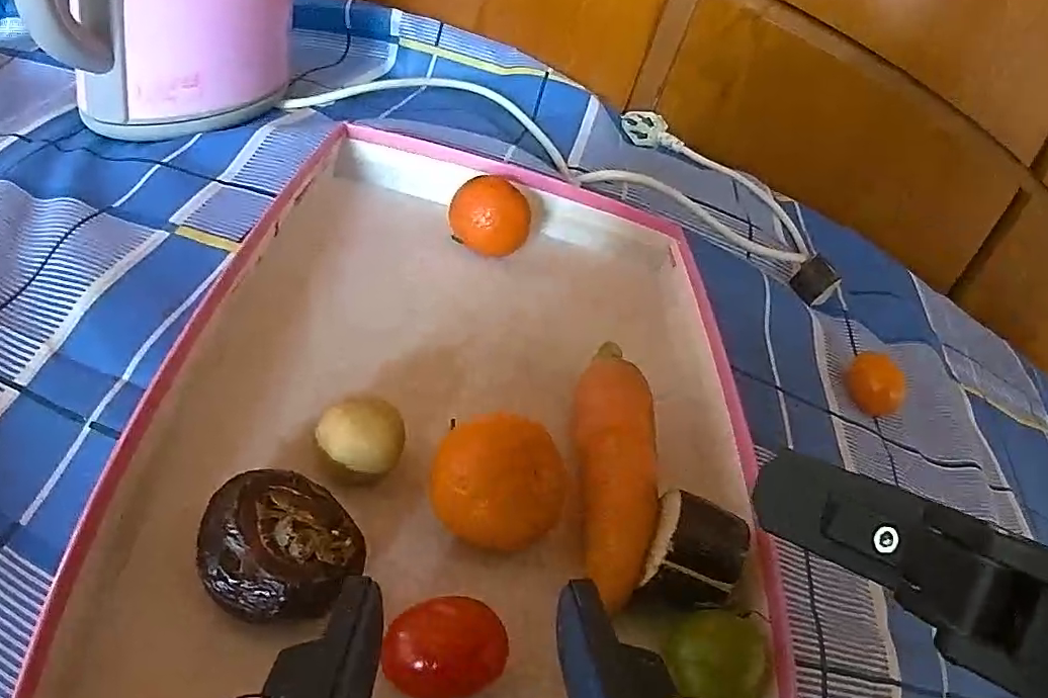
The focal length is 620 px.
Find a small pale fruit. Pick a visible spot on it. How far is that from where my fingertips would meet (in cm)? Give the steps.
Where the fingertips would meet: at (465, 592), depth: about 13.1 cm
Small pale fruit: at (359, 439), depth: about 17.3 cm
Forward = object depth - fingertip depth = 17.3 - 13.1 = 4.2 cm
Right of the fingertips: about -3.0 cm
Down from the fingertips: about -3.2 cm
Total distance = sqrt(forward^2 + right^2 + down^2) = sqrt(4.2^2 + (-3.0)^2 + (-3.2)^2) = 6.1 cm
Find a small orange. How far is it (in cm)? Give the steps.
Pixel: (490, 214)
Opposite edges: (455, 192), (527, 240)
Span in the image = sqrt((527 - 455)^2 + (240 - 192)^2) = 87 px
True span: about 3.8 cm
Depth = focal length * true span / span in the image = 620 * 3.8 / 87 = 27.1 cm
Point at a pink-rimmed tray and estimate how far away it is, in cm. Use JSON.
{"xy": [230, 291], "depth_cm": 19.6}
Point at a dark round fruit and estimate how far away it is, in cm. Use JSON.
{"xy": [279, 546], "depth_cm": 14.3}
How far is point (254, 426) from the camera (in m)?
0.189
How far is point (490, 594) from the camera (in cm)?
17.5
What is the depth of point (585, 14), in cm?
40.4
